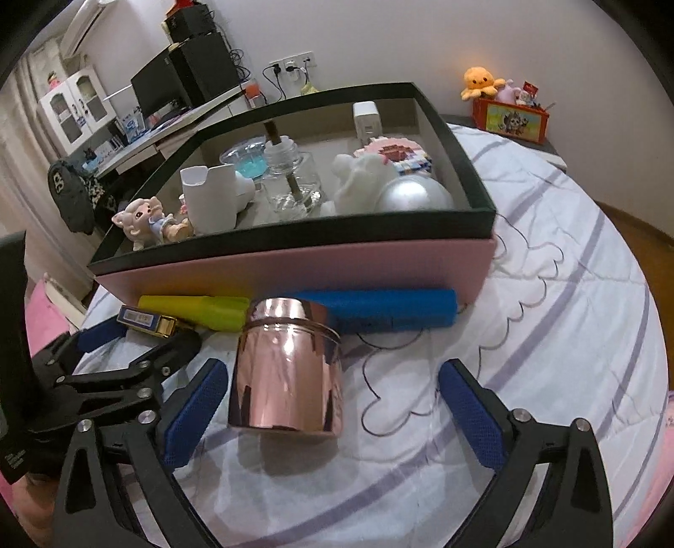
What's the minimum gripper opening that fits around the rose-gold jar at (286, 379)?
4.1 cm
